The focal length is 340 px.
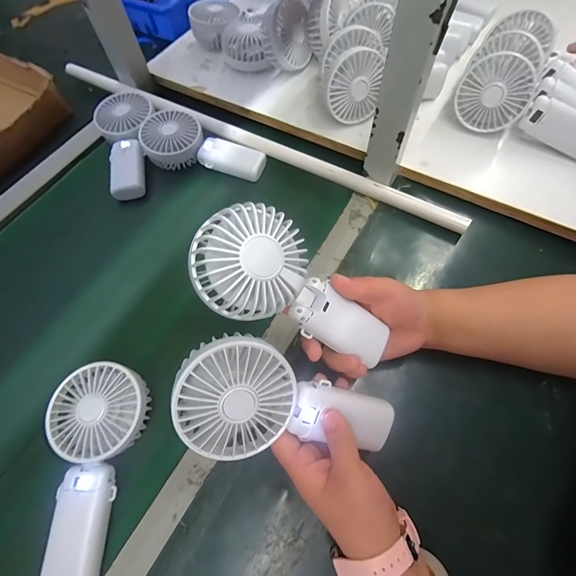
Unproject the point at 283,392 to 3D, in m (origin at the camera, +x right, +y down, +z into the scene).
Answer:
(-0.003, 0.078, 0.250)

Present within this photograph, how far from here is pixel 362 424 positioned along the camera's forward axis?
0.929 ft

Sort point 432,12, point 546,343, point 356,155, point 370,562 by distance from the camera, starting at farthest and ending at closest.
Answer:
point 356,155
point 546,343
point 432,12
point 370,562

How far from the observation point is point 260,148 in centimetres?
48.2

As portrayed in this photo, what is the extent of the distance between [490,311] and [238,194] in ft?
1.164

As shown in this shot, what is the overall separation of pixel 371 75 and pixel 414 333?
0.338 m

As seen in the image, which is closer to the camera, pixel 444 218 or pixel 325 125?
pixel 444 218

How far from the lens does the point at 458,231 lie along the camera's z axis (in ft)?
1.350

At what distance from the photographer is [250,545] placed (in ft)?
0.946

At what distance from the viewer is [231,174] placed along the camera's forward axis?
48.2 centimetres

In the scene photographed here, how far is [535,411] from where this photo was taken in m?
0.333

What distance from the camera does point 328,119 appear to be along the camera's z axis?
487 millimetres

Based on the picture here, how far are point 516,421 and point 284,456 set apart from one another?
241mm

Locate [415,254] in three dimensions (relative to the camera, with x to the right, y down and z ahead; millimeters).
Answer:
(157, -41, 415)

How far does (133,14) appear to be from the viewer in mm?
615

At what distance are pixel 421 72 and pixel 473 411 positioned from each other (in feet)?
1.086

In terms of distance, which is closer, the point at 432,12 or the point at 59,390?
the point at 432,12

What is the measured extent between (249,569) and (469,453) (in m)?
0.225

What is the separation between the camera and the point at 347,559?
9.57 inches

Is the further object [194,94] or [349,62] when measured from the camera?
[194,94]

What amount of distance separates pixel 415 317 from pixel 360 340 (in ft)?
0.191

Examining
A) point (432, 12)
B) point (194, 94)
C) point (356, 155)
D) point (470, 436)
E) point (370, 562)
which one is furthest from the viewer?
point (194, 94)

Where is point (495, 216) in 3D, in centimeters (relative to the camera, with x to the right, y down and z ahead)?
(26.5, -9.1, 43.0)
